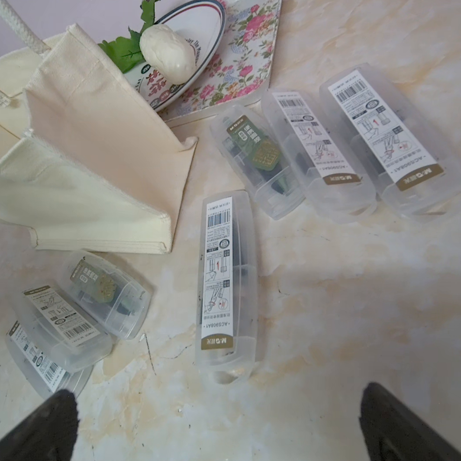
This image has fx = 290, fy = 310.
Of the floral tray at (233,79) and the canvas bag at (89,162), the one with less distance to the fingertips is the canvas bag.
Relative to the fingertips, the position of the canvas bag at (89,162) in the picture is higher.
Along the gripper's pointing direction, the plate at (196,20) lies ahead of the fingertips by 416 millimetres.
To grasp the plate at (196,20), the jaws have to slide left.
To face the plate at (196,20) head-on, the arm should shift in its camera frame up.
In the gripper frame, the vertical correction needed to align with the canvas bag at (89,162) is 39 millimetres up.
